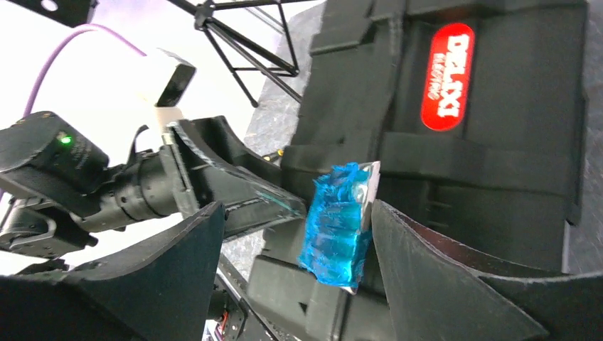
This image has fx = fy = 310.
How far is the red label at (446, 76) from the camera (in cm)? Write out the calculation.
Physical size ≈ 2.6 cm
Opposite edges: (427, 74), (469, 80)
Size in pixels = sqrt((469 - 427)^2 + (80 - 74)^2) = 42 px
Depth = focal length * physical size / size in pixels = 310 * 2.6 / 42 = 19.2 cm
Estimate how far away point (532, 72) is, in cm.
17.9
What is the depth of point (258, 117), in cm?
87.8
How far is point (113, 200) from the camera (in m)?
0.259
